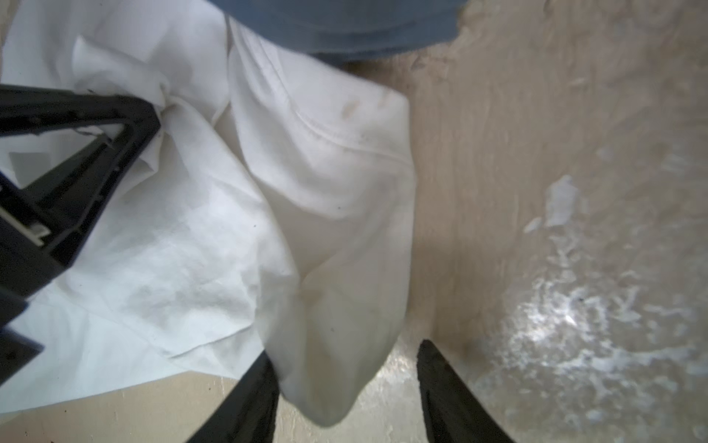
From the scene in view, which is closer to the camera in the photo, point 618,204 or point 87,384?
point 618,204

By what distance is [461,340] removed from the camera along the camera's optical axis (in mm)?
100

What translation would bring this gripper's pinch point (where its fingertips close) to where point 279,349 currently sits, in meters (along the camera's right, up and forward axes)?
(-0.022, 0.011, -0.013)

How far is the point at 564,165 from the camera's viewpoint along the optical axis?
0.084m

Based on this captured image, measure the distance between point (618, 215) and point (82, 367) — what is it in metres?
0.352

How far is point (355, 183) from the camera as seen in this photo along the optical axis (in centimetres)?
9.5

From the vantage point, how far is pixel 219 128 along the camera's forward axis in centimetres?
12.0

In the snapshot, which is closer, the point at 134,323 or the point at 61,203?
the point at 61,203

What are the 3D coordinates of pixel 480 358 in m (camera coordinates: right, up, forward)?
(0.051, -0.051, 0.098)

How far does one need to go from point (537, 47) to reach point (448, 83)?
0.029 m

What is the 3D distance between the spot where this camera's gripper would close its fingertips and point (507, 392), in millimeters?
63

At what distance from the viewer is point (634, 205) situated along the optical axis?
0.258 ft

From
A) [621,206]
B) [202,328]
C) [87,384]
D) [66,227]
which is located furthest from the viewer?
[87,384]

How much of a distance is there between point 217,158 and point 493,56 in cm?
11.8

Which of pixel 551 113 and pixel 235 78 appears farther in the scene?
pixel 235 78

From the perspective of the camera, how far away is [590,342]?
8.5 cm

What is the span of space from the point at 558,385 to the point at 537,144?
0.081m

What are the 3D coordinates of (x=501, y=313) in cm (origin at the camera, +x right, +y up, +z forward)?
(5.7, -3.3, 9.4)

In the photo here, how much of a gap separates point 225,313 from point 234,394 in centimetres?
6.3

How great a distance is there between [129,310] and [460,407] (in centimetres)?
17.6

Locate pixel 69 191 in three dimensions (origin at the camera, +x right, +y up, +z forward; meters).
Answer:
(-0.123, 0.011, 0.108)

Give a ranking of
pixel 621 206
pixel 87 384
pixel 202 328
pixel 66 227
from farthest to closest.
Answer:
1. pixel 87 384
2. pixel 202 328
3. pixel 66 227
4. pixel 621 206

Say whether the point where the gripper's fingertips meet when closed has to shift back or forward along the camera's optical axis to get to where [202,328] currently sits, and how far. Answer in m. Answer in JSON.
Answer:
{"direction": "forward", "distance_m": 0.035}

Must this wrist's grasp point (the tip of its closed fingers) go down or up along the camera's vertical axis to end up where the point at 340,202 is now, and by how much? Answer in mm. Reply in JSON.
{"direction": "up", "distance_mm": 57}

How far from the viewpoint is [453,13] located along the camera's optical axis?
88 mm

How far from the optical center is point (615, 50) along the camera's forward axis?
0.255 feet

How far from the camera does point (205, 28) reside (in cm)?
11.7
